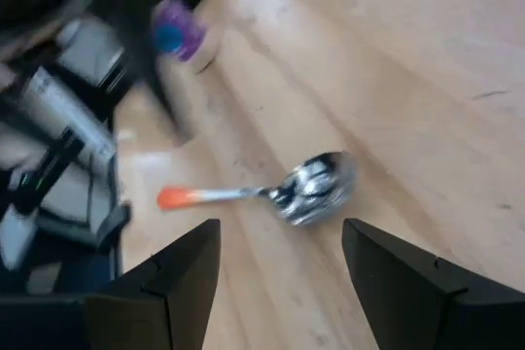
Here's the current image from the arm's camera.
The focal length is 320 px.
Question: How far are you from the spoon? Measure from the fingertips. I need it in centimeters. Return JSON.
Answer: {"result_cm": 5.9}

